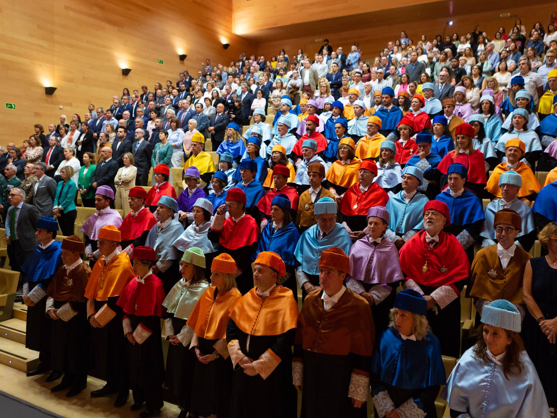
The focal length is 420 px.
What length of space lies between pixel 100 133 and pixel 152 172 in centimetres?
195

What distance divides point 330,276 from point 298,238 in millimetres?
1335

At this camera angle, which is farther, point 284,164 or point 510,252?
point 284,164

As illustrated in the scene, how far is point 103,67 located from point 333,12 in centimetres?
908

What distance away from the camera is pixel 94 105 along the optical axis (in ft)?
47.8

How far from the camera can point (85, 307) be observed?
4.53 metres

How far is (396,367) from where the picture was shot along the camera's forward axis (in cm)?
263

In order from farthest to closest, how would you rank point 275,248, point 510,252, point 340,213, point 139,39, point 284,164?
1. point 139,39
2. point 284,164
3. point 340,213
4. point 275,248
5. point 510,252

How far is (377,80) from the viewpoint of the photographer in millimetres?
9865

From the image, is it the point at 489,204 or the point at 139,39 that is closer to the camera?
the point at 489,204

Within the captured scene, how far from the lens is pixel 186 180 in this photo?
6117 millimetres

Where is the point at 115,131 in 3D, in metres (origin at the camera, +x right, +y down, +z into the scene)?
(-4.08, -1.93, 10.68)

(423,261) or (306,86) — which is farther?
(306,86)

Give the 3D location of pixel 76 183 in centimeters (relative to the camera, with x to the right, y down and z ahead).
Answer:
(-410, -52, 870)

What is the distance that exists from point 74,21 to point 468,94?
1269 cm

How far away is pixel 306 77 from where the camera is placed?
1220 cm

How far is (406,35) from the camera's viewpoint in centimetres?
1348

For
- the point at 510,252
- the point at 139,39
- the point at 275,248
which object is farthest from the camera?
the point at 139,39

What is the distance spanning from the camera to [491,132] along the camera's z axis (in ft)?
20.5

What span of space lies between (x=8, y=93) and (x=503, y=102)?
12.8 metres

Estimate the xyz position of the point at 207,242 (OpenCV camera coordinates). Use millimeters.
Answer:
(-781, 370, 4658)

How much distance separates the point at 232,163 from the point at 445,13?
1282cm

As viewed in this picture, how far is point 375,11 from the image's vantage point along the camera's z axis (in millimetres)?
16084
